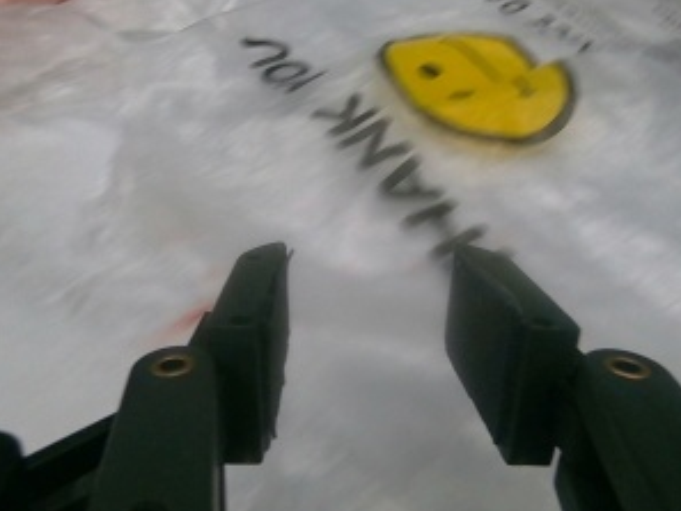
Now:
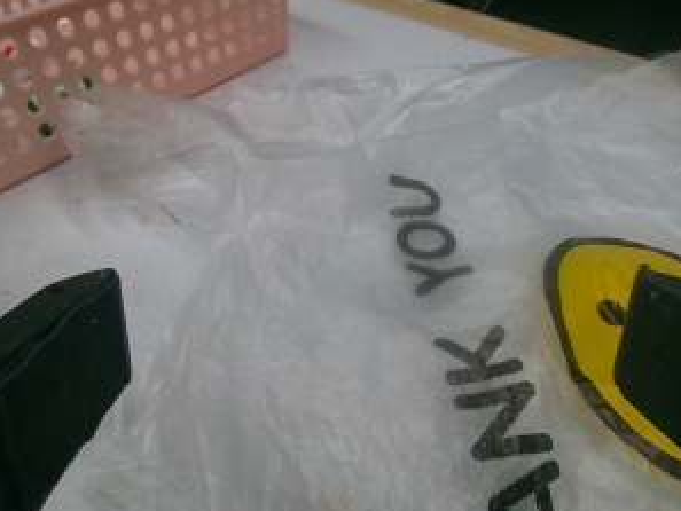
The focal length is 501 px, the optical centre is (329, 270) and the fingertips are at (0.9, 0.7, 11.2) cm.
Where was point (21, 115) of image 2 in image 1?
out of view
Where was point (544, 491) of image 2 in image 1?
[412, 175]
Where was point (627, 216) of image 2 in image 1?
[424, 22]
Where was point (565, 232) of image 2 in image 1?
[385, 40]
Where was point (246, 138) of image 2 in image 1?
[112, 31]
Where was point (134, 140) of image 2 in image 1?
[1, 57]
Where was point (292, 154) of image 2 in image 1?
[156, 35]
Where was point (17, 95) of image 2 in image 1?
out of view
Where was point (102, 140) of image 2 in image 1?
out of view
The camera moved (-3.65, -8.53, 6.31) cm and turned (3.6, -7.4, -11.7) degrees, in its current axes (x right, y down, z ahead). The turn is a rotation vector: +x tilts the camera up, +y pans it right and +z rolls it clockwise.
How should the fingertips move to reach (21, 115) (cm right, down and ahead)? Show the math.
Match in image 1: out of view, so can't triangulate
Depth by eye ~ 26.1 cm
Right of the camera ~ -16.2 cm
Down from the camera ~ -8.2 cm
From the fingertips = (right, down, depth) - fingertips = (-16.2, -8.2, 26.1) - (0.9, 0.7, 11.2) = (-17.1, -8.9, 14.9) cm
Is that point where the fingertips would close? no
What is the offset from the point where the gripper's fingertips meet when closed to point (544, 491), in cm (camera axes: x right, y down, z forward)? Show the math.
Match in image 1: (412, 175)
Lens distortion: small
Corrected for the turn = (412, 175) rotated by (-3.6, 7.4, 11.7) degrees = (494, 230)
Shift in y = 230 - 491 = -261 px
Pixels from centre = 230 - 270 = -40 px
Depth = (focal length * move down - pixels from centre * move ahead) / shift = (501 * (-8.53) - (-40) * 6.31) / (-261) = (-4273.53 - (-252.4)) / (-261) = -4021.13 / (-261) = 15.4 cm
Right of the camera = (x - centre x) * depth / focal length = (544 - 329) * 15.4 / 501 = 6.6 cm
Down from the camera = (y - centre y) * depth / focal length = (491 - 270) * 15.4 / 501 = 6.8 cm
From the fingertips = (right, down, depth) - fingertips = (6.6, 6.8, 15.4) - (0.9, 0.7, 11.2) = (5.7, 6.1, 4.2) cm
Is that point where the fingertips would close? no
